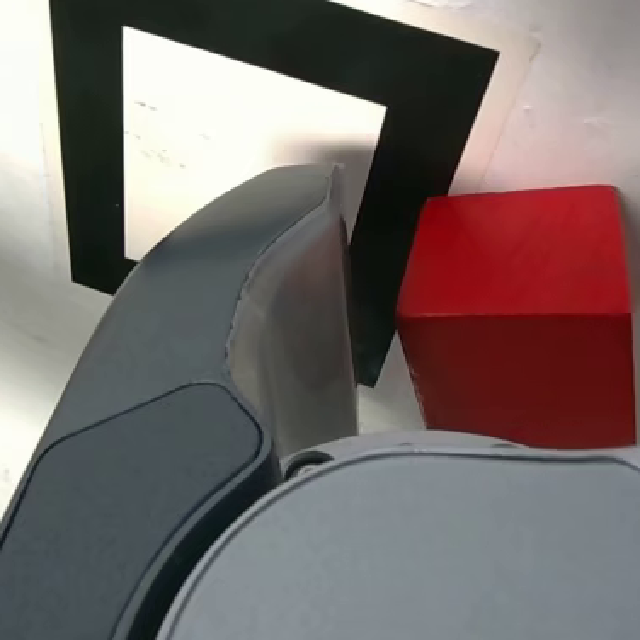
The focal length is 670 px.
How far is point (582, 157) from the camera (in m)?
0.135
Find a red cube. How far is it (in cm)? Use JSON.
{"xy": [521, 315], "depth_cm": 11.3}
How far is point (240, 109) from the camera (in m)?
0.151
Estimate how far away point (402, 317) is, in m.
0.121
